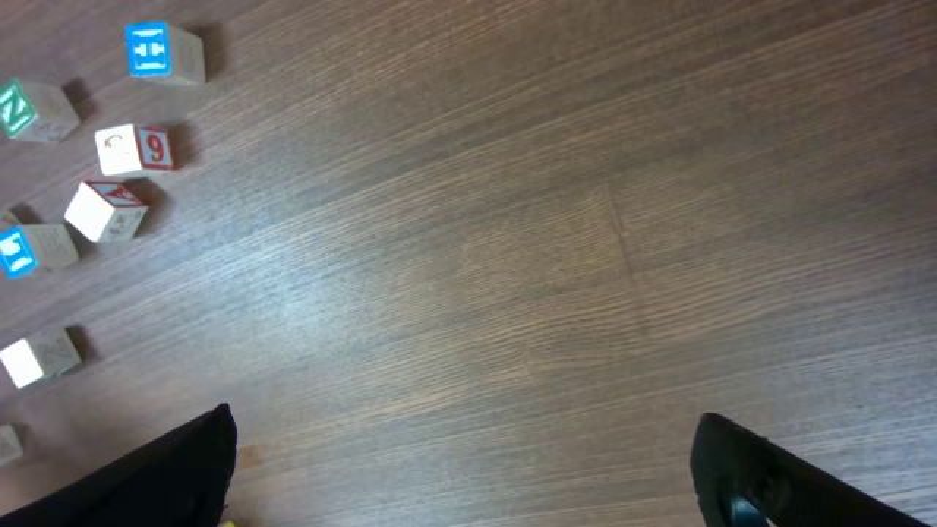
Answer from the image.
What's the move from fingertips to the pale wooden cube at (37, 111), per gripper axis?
29 centimetres left; 3 centimetres up; 25 centimetres forward
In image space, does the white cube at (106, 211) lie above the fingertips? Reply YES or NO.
YES
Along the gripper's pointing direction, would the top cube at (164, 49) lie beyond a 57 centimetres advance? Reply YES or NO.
NO
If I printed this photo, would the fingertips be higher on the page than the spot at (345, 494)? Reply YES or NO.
YES
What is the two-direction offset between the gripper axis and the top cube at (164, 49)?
18 centimetres left; 7 centimetres up
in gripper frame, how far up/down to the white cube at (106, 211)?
3 centimetres down
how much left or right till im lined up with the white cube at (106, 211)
24 centimetres left
